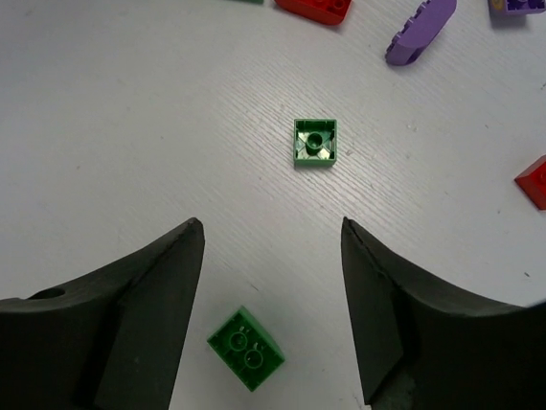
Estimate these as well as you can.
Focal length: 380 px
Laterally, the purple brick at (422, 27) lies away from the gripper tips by 106 millimeters to the right.
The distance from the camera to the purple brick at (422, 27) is 278 millimeters.
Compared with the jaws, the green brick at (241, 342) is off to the left.
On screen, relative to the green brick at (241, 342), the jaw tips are higher.
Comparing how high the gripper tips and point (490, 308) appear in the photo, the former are higher.
